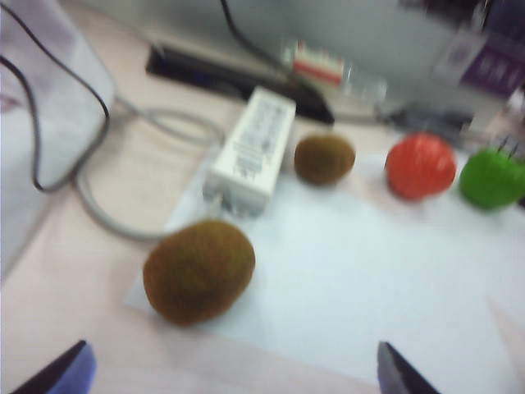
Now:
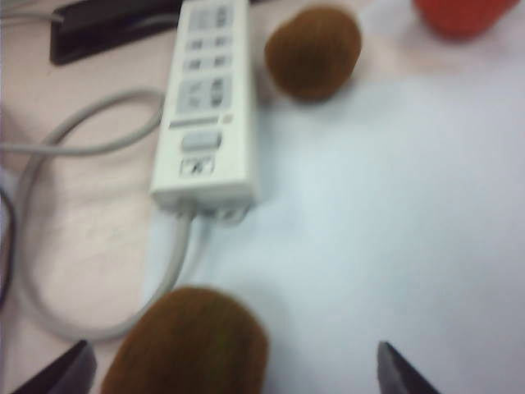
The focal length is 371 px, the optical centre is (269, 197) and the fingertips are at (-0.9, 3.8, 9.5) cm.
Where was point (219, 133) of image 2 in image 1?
[261, 166]
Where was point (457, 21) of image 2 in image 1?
[406, 186]
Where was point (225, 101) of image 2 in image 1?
[269, 152]
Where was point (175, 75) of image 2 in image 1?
[243, 123]
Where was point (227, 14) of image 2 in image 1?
[281, 114]
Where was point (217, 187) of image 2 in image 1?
[251, 190]
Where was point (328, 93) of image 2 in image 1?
[322, 184]
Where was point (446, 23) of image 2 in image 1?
[399, 184]
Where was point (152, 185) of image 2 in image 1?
[214, 167]
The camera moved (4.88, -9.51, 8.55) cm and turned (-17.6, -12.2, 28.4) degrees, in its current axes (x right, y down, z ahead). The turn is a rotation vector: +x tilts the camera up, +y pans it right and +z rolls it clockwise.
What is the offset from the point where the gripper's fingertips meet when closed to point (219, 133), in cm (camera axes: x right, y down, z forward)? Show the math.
In image 1: (261, 166)
Lens distortion: small
Corrected for the turn = (261, 166) rotated by (17.6, 12.2, -28.4) degrees = (296, 36)
Disparity in y = 36 - 133 = -97 px
Pixels from centre = 36 - 197 = -161 px
Depth = (focal length · move down - pixels from centre · move ahead) / disparity = (371 · (-9.51) - (-161) · 8.55) / (-97) = (-3528.21 - (-1376.55)) / (-97) = -2151.66 / (-97) = 22.2 cm
Right of the camera = (x - centre x) · depth / focal length = (219 - 269) · 22.2 / 371 = -3.0 cm
Down from the camera = (y - centre y) · depth / focal length = (133 - 197) · 22.2 / 371 = -3.8 cm
Offset = (right, down, depth) - fingertips = (-3.0, -3.8, 22.2) - (-0.9, 3.8, 9.5) = (-2.1, -7.6, 12.7) cm
Between the fingers? no
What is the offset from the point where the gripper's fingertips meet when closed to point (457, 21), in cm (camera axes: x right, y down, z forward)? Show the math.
In image 1: (406, 186)
Lens distortion: small
Corrected for the turn = (406, 186) rotated by (17.6, 12.2, -28.4) degrees = (462, -39)
Disparity in y = -39 - 21 = -60 px
Pixels from centre = -39 - 197 = -236 px
Depth = (focal length · move down - pixels from centre · move ahead) / disparity = (371 · (-9.51) - (-236) · 8.55) / (-60) = (-3528.21 - (-2017.8)) / (-60) = -1510.41 / (-60) = 25.2 cm
Right of the camera = (x - centre x) · depth / focal length = (457 - 269) · 25.2 / 371 = 12.8 cm
Down from the camera = (y - centre y) · depth / focal length = (21 - 197) · 25.2 / 371 = -12.0 cm
Offset = (right, down, depth) - fingertips = (12.8, -12.0, 25.2) - (-0.9, 3.8, 9.5) = (13.7, -15.8, 15.7) cm
Between the fingers? no
